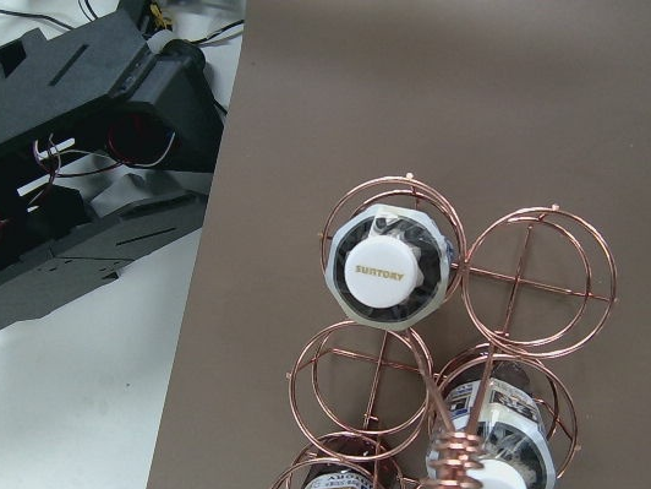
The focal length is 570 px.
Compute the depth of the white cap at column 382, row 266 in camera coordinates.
roughly 24.4cm
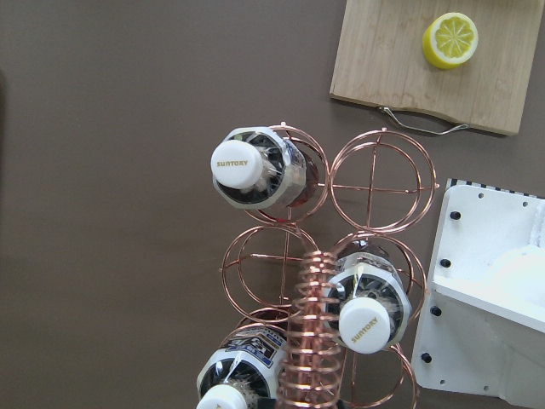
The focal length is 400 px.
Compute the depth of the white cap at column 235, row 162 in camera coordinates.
roughly 28.8cm
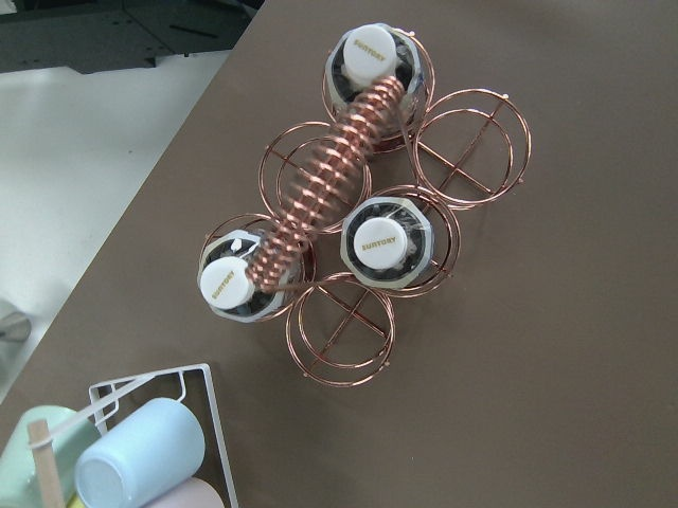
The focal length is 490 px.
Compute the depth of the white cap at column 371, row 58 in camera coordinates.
roughly 34.1cm
